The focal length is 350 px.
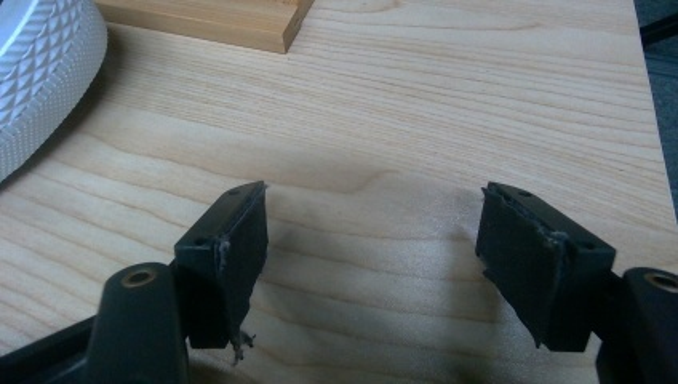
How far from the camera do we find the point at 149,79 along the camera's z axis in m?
0.147

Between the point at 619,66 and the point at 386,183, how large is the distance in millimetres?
118

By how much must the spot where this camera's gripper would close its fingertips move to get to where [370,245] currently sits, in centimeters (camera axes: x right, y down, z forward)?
(0.1, 0.8, -0.3)

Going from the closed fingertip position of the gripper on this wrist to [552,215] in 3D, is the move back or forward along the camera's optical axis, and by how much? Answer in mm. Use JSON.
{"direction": "back", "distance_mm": 40}

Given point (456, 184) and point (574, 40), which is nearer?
point (456, 184)

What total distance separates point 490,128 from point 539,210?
6.5cm

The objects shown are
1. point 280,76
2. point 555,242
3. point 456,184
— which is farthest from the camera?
point 280,76

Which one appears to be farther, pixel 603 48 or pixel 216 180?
pixel 603 48

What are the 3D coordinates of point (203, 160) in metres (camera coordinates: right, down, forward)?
(-0.049, -0.012, 0.126)

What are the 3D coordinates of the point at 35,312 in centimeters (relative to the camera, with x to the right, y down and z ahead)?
(-8.8, 3.5, 10.0)

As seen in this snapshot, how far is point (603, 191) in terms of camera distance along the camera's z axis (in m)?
0.117

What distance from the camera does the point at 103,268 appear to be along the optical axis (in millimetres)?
106

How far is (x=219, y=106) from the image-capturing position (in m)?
0.139

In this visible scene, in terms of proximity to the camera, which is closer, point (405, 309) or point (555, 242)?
point (555, 242)

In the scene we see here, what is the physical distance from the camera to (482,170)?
0.122 meters

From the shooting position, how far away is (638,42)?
6.06 inches

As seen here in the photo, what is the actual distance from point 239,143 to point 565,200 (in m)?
0.116

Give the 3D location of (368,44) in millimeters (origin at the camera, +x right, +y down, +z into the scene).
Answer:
(14, -67, 156)

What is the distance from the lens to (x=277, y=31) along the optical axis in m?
0.146

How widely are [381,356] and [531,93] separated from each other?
117 mm

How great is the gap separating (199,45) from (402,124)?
0.100 meters

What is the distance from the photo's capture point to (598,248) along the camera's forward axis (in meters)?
0.062

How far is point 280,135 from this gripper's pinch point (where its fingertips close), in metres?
0.047

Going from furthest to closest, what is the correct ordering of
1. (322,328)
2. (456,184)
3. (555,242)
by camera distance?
(456,184) → (322,328) → (555,242)

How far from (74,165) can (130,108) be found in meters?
0.030

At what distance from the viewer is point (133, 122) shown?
0.136 metres

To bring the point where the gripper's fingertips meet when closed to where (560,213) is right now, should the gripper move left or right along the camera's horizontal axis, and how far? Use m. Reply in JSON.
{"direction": "right", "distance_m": 0.038}
